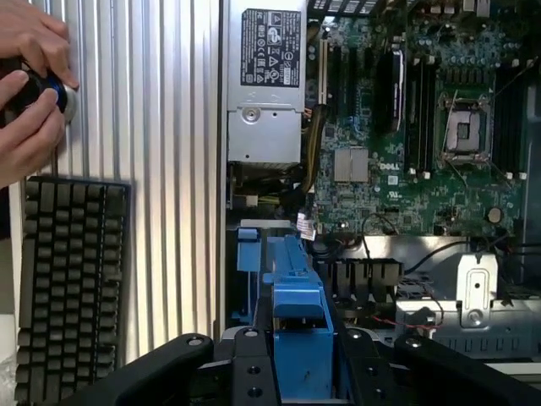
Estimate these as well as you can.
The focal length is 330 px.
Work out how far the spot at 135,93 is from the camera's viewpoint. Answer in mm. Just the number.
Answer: 443
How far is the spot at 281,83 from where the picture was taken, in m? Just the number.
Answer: 0.284
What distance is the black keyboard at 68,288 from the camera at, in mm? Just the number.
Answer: 416
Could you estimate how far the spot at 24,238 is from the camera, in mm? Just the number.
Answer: 413
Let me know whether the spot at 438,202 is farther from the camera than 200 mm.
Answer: Yes
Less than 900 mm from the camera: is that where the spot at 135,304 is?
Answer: Yes
